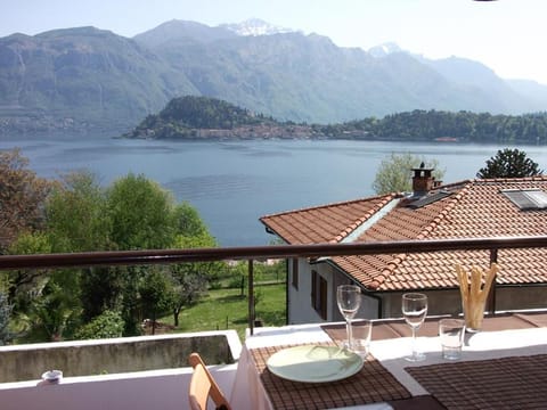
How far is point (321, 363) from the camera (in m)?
1.501
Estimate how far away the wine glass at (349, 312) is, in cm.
163.9
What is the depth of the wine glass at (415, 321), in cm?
158.5
